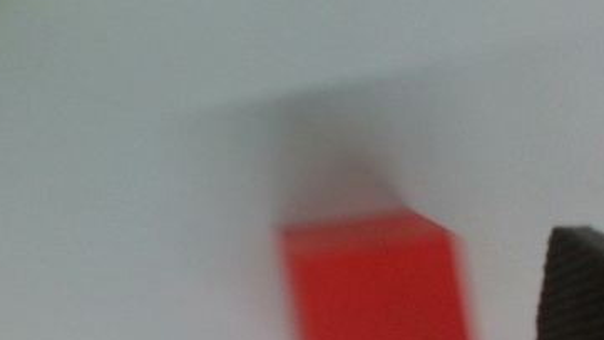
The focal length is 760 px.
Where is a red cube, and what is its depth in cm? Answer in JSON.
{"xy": [372, 265], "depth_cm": 21.0}
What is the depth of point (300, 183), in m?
0.260
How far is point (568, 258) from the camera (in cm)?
10.7
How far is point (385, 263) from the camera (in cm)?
20.9
